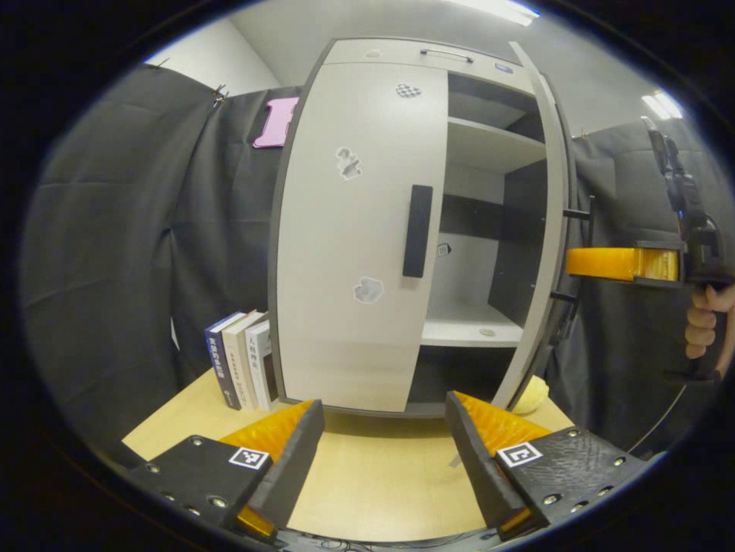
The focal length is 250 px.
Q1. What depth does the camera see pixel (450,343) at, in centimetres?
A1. It's roughly 44.2 centimetres from the lens.

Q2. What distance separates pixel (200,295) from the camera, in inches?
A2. Somewhere near 34.7 inches.

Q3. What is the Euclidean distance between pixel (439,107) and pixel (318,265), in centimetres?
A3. I get 39.4 centimetres.

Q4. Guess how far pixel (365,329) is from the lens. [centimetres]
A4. Estimated at 41.8 centimetres.

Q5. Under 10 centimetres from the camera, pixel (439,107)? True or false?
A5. false

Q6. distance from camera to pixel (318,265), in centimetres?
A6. 39.9 centimetres or so.

